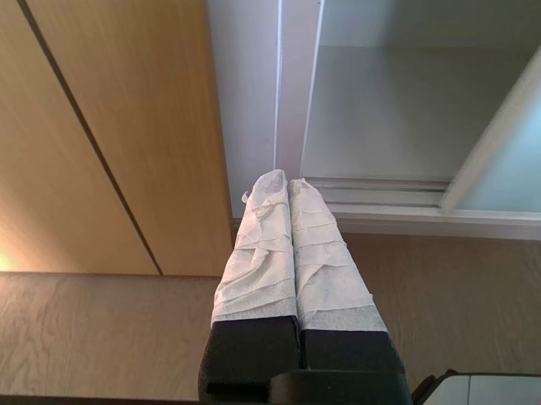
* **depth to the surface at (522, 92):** 59.7 centimetres
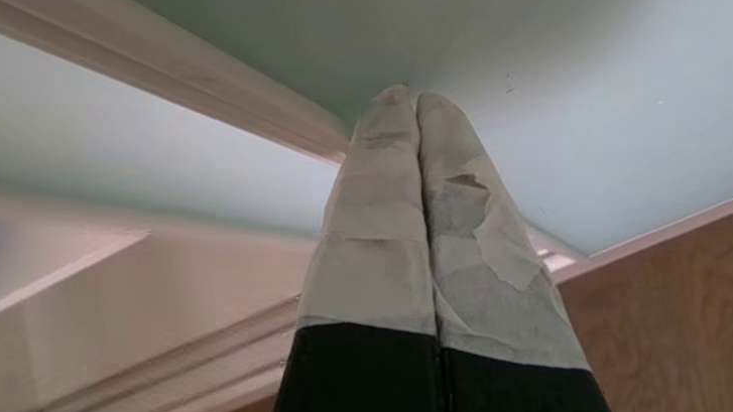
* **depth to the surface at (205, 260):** 96.8 centimetres
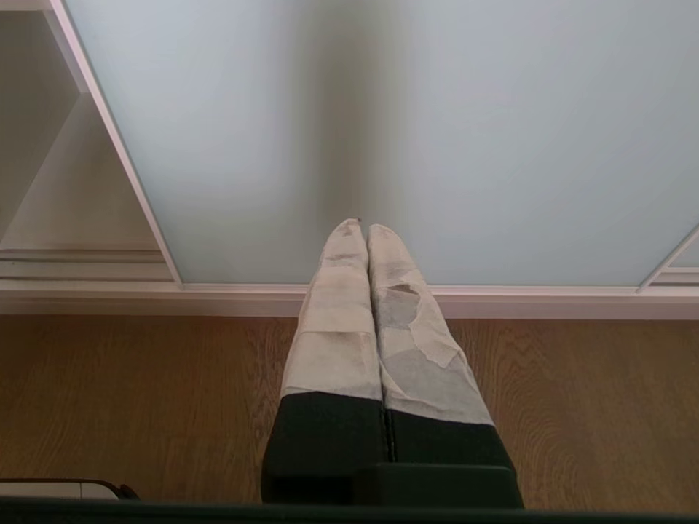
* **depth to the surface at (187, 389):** 79.7 centimetres
